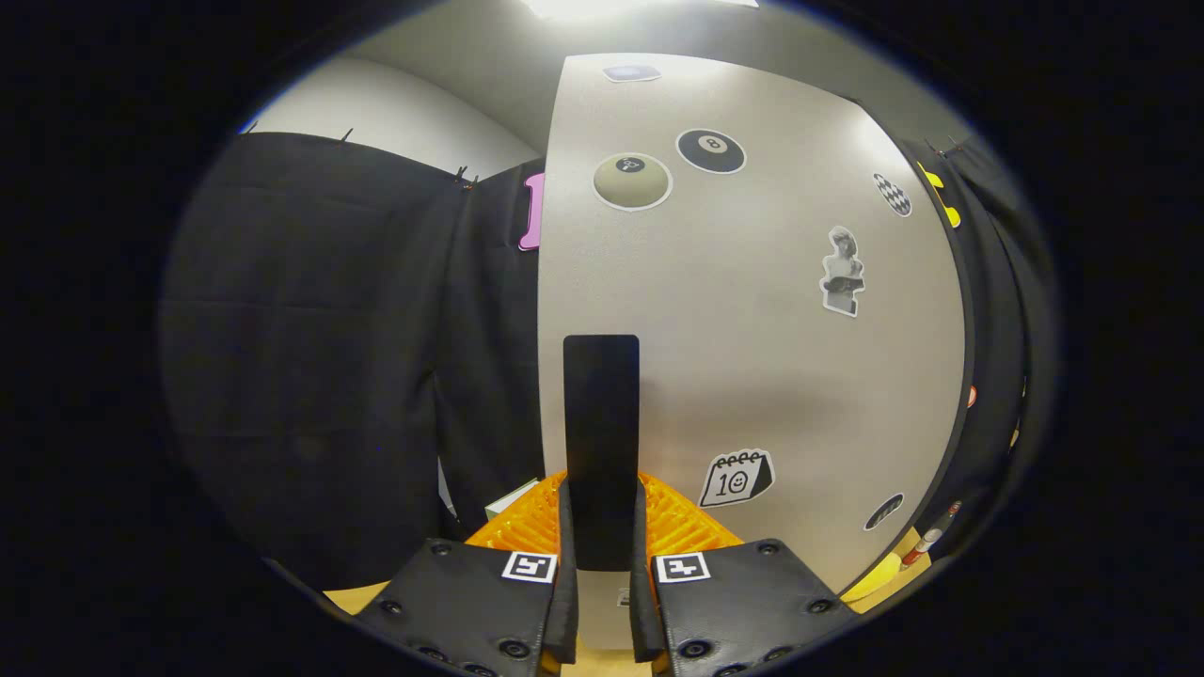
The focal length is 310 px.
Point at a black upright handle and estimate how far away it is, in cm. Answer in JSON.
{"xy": [602, 441], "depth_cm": 13.5}
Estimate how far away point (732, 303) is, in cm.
17.2
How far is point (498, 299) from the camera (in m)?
0.62
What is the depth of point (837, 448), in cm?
16.5
